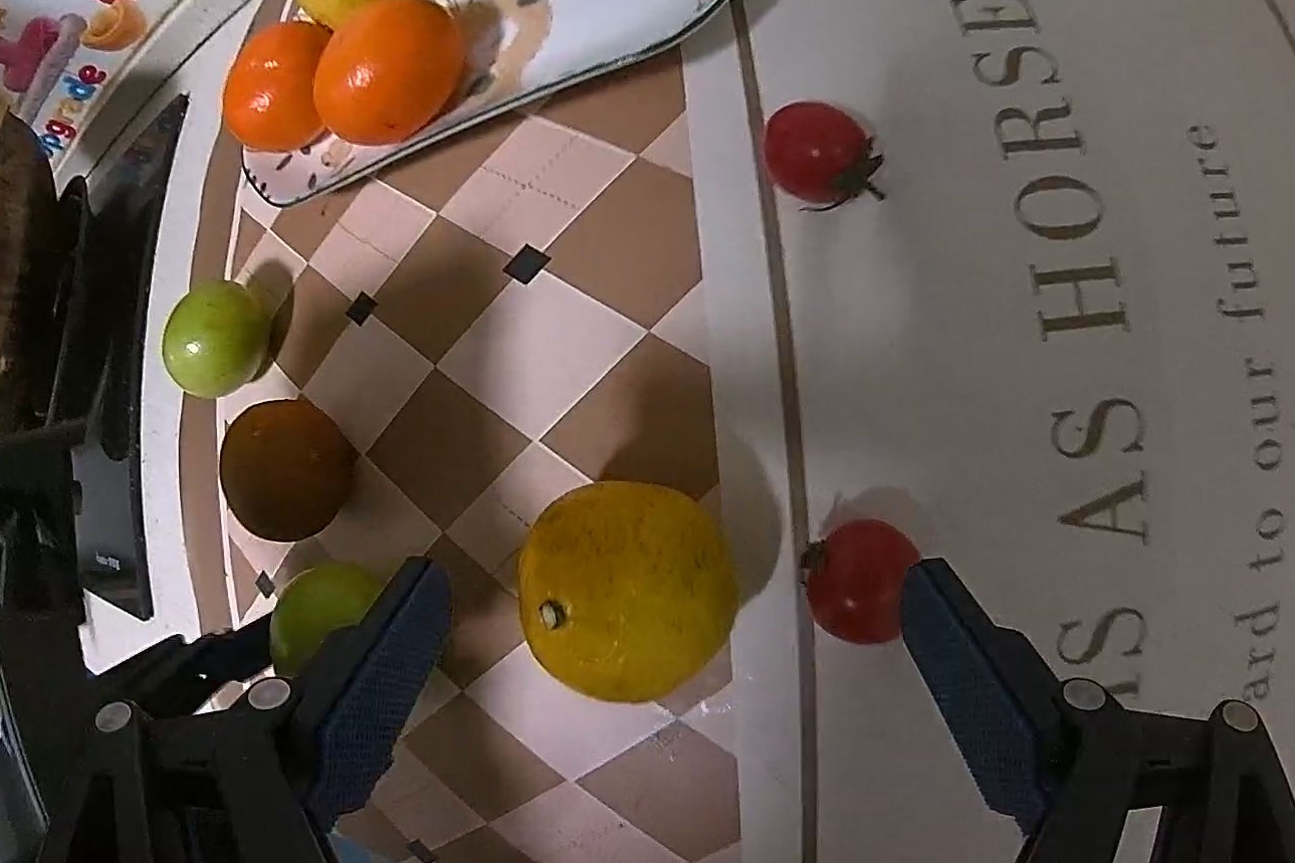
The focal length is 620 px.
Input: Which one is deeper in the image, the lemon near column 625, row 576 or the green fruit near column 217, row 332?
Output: green fruit
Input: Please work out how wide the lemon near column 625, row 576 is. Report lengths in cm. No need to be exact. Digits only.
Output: 5
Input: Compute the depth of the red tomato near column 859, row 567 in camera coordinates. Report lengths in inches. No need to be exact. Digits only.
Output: 5
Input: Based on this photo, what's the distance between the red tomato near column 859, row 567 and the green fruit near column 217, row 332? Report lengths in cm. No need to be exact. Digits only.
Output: 26
